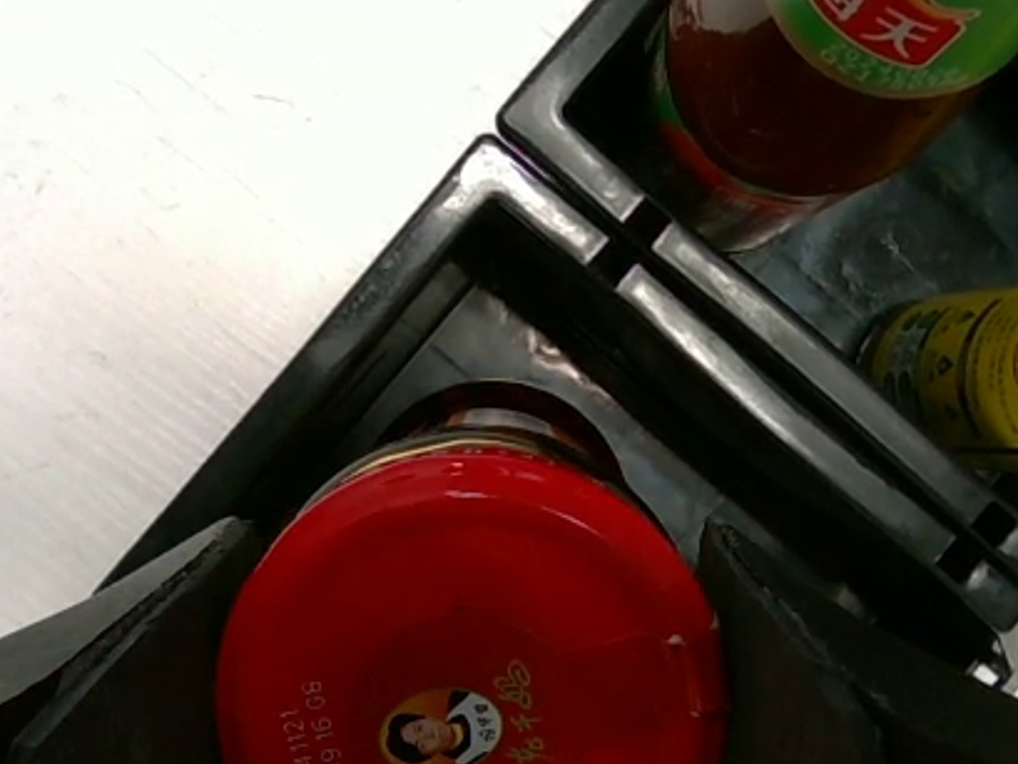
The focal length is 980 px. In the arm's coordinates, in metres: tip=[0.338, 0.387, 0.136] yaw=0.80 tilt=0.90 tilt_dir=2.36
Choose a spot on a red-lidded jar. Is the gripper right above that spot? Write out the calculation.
Red-lidded jar: at (471, 717)
Going straight down, the gripper lands at: (479, 546)
Error right in the image ≈ 0.000 m
Error up in the image ≈ -0.016 m
Image right, in the arm's axes = (cos(yaw), sin(yaw)) = (cos(0.80), sin(0.80)) = (0.697, 0.717)
Image up, in the arm's axes = (-sin(yaw), cos(yaw)) = (-0.717, 0.697)
Move = error right × image right + error up × image up = 0.000 × (0.697, 0.717) + (-0.016) × (-0.717, 0.697) = (0.011, -0.011) m
Goal = tip + move = (0.338, 0.387) + (0.011, -0.011) = (0.349, 0.376) m
Length of the move = √(0.011² + (-0.011)²) = 0.016 m
Lined up (within 0.02 m)? 0.016 < 0.02, so yes
